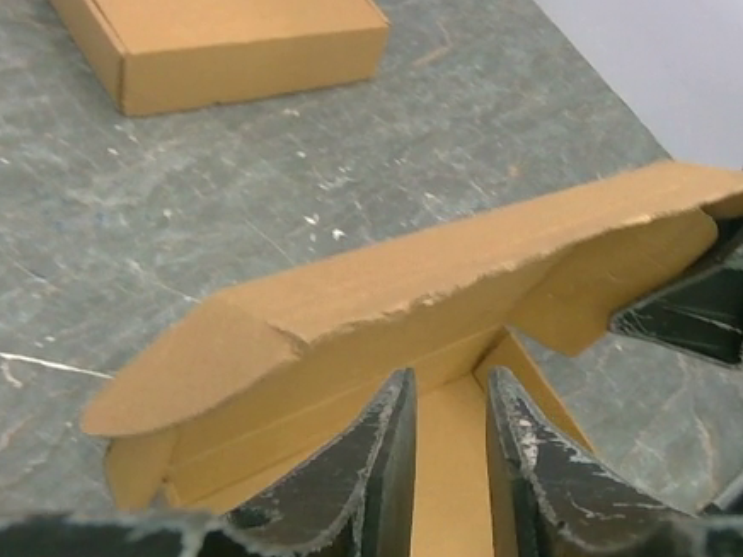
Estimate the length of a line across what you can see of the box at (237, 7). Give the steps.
Real size ≈ 27.8 cm
Endpoints: (55, 7), (375, 7)
Size in the image = 375 − 55 = 320 px
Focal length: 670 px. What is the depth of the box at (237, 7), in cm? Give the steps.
Depth = focal length × real size / size in the image = 670 × 27.8 / 320 = 58.2 cm
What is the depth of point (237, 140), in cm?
57.1
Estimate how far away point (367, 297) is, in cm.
21.4
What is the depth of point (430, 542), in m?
0.44
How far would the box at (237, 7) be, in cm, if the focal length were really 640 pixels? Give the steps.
Depth = focal length × real size / size in the image = 640 × 27.8 / 320 = 55.6 cm
